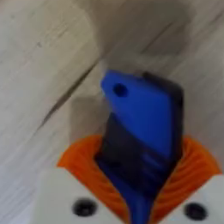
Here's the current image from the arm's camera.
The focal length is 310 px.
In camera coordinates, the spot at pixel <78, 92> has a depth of 18.9 cm.
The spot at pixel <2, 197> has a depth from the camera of 21.5 cm.
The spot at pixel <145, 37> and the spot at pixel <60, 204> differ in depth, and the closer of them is the spot at pixel <60, 204>.
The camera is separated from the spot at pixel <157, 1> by 17.0 cm.
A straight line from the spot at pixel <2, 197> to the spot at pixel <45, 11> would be 12.6 cm long.
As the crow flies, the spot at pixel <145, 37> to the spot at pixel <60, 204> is 10.3 cm.
